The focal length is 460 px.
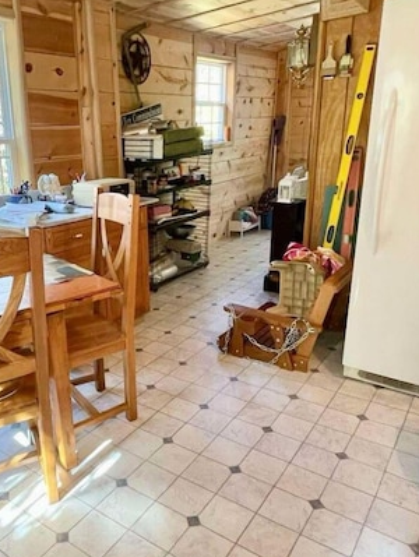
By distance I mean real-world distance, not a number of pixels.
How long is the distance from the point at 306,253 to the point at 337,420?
3.55 feet

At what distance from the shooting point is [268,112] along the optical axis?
713 centimetres

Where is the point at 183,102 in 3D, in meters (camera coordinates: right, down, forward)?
(-0.33, -1.89, 4.94)

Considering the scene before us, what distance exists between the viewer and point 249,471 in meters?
2.06

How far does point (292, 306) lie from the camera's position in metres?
3.10

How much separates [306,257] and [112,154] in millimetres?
1821

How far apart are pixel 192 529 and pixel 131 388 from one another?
2.40 feet

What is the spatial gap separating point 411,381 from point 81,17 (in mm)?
3295

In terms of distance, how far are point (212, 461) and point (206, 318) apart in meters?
1.61

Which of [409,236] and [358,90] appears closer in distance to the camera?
[409,236]

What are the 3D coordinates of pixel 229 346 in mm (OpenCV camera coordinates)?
(94, 447, 3055)

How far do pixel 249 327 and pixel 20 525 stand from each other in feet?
5.90

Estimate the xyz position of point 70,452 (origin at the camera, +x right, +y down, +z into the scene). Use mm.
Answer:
(-623, 768, 1925)

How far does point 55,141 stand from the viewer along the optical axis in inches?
133

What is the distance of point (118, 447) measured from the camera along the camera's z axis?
212cm

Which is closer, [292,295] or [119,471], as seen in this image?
[119,471]

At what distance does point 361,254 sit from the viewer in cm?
258

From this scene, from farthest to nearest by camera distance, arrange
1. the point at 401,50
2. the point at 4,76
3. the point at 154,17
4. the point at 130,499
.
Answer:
the point at 154,17 → the point at 4,76 → the point at 401,50 → the point at 130,499

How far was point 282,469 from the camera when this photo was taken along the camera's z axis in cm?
210

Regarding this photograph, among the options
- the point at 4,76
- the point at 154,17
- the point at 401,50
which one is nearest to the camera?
the point at 401,50

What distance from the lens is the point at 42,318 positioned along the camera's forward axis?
4.96 feet

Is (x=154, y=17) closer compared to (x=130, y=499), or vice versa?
(x=130, y=499)

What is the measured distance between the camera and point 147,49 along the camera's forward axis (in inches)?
162
